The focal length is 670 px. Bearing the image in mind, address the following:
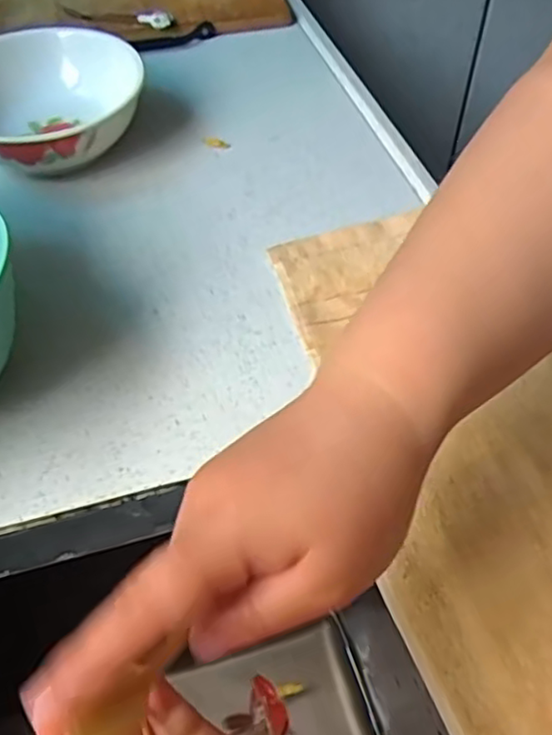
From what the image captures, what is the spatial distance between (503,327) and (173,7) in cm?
58.1

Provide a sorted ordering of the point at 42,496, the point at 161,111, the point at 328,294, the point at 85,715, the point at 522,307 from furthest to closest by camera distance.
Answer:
the point at 161,111
the point at 328,294
the point at 42,496
the point at 522,307
the point at 85,715

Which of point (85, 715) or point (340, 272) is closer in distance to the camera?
point (85, 715)

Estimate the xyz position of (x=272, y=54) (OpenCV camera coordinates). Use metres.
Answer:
(-0.003, -0.311, 0.662)

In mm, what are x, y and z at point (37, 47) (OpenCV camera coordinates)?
(-199, -268, 555)

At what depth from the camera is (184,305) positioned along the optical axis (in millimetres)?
440

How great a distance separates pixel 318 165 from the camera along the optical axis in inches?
21.12

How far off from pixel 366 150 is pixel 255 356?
0.773 feet

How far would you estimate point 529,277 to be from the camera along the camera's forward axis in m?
0.244

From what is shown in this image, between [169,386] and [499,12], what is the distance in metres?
0.961

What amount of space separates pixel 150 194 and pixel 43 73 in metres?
0.153

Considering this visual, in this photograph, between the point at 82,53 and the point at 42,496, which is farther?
the point at 82,53

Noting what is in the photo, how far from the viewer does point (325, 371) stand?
9.32 inches

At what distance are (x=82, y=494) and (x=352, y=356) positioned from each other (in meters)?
0.192

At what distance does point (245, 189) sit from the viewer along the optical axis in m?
0.522

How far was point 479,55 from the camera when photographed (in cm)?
109.9

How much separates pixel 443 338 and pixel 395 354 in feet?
0.055

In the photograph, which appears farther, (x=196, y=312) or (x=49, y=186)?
(x=49, y=186)

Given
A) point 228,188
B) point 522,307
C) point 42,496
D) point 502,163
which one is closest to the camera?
point 522,307

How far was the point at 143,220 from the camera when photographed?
1.617 ft

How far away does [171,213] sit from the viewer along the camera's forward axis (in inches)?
19.62

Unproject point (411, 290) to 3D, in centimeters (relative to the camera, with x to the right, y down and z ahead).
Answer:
(4.9, -2.8, 24.3)

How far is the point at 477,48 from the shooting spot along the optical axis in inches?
42.86
